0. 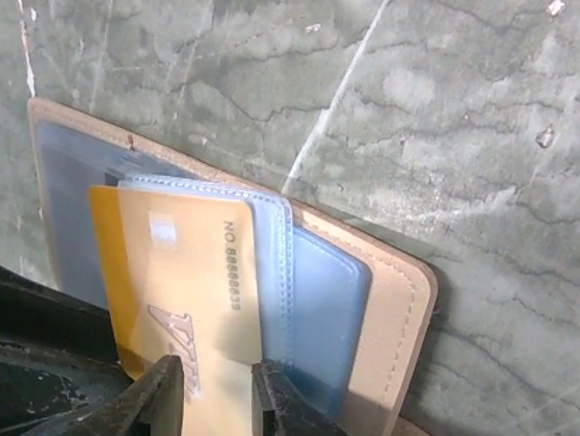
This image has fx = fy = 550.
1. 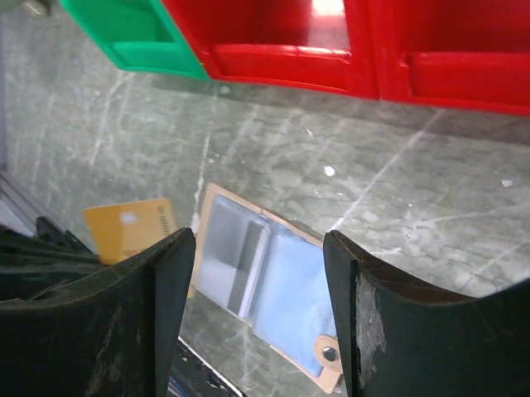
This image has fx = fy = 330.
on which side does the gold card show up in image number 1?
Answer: left
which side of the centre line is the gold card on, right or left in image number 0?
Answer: left
